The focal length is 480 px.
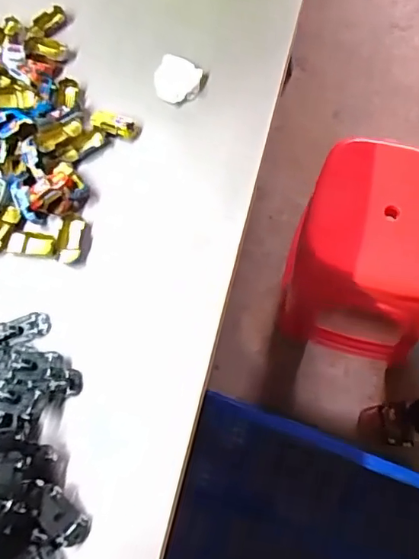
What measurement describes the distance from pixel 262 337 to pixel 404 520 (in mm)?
539

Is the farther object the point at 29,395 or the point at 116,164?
the point at 116,164

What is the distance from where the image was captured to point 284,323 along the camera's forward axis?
3.949 feet

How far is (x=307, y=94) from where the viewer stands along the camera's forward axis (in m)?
1.475

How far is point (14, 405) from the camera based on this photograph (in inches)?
22.53

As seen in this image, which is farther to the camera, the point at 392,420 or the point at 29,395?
the point at 392,420

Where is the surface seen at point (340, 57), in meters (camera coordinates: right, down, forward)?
(0.451, -0.758, 1.495)

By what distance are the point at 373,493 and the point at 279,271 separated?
59.3 cm

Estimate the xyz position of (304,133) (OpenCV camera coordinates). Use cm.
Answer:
(31.1, -47.0, 144.8)

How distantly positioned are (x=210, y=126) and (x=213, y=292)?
0.240 metres

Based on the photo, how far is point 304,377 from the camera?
1.237 m

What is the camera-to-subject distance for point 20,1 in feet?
2.566

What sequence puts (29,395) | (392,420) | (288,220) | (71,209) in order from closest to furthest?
(29,395)
(71,209)
(392,420)
(288,220)

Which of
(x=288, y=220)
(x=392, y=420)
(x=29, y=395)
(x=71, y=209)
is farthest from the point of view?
(x=288, y=220)

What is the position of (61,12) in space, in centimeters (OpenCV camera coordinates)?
(-21.9, -41.7, 75.2)

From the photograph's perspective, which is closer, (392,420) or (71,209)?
(71,209)

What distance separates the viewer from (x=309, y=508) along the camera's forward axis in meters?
1.170

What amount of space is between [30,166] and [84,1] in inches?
12.06

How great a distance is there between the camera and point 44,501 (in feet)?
1.798

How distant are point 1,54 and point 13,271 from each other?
0.314m

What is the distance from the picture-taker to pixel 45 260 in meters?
0.640

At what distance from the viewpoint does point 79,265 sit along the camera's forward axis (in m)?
0.639

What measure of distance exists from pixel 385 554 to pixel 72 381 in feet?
2.930
